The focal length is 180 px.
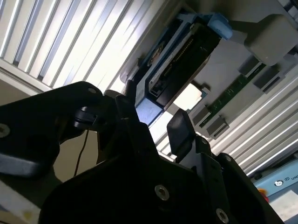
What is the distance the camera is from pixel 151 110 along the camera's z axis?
0.152 metres

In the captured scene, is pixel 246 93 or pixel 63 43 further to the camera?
pixel 246 93

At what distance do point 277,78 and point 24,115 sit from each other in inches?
12.47

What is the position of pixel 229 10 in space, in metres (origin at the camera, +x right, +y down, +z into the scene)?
(0.108, -0.135, 0.246)

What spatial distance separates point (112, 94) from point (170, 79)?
49 mm

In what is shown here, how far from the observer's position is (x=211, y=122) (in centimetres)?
32.3

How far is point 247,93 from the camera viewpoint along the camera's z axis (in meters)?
0.304

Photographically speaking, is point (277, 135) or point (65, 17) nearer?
point (65, 17)

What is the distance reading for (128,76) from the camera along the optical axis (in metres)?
0.285

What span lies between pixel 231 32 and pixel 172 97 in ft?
0.201

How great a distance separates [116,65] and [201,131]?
188 millimetres

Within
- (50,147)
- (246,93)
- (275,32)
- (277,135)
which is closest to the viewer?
(50,147)

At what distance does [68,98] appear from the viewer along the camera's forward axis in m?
0.091

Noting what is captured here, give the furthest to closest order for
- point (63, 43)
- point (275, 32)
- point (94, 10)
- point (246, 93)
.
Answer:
point (246, 93), point (63, 43), point (94, 10), point (275, 32)

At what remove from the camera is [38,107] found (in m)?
0.078

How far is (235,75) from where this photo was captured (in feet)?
0.947

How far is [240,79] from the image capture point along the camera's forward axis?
0.282 metres

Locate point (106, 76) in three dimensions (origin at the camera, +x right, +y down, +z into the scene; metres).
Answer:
(-0.068, -0.057, 0.298)

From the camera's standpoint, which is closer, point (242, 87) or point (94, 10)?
point (94, 10)

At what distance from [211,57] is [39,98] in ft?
0.825

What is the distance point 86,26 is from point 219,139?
30.5cm

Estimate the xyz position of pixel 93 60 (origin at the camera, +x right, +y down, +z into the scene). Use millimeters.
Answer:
(-86, -80, 285)

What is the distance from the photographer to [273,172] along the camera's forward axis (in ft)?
1.239
